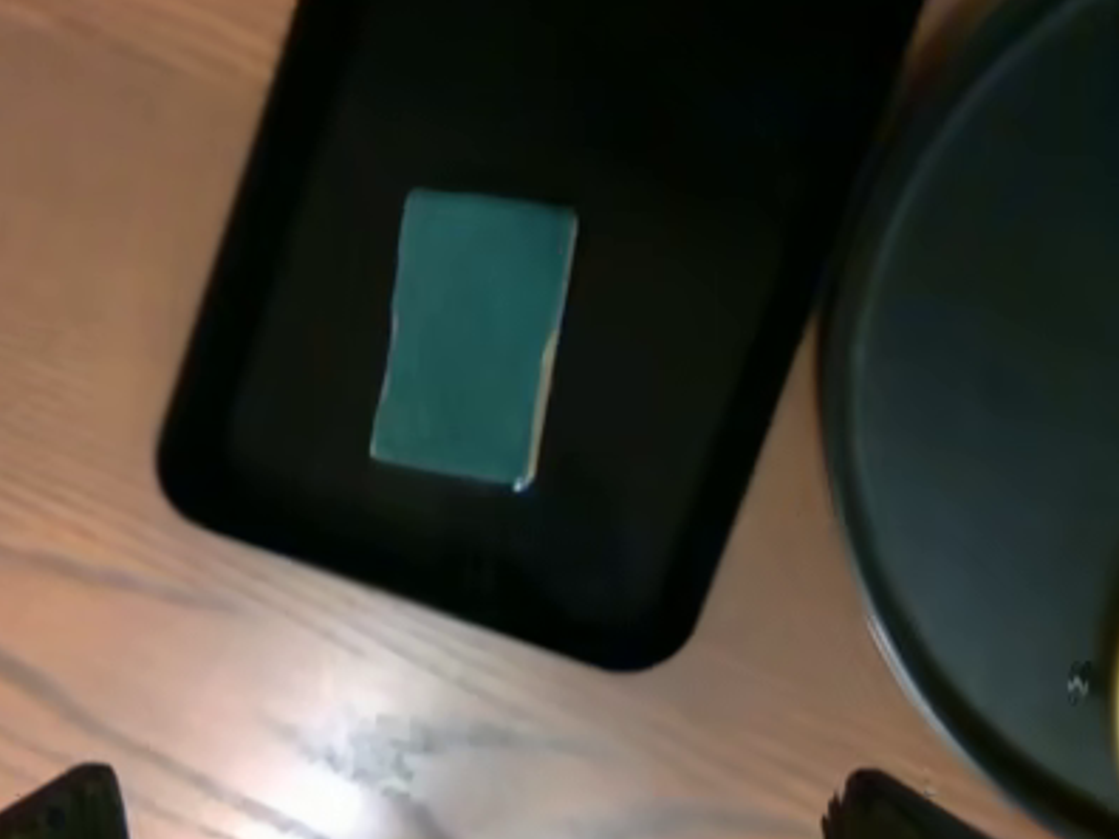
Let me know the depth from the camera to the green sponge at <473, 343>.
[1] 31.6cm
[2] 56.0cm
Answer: [1]
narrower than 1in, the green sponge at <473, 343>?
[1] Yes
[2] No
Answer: [2]
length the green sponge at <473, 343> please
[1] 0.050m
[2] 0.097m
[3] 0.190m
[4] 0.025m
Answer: [2]
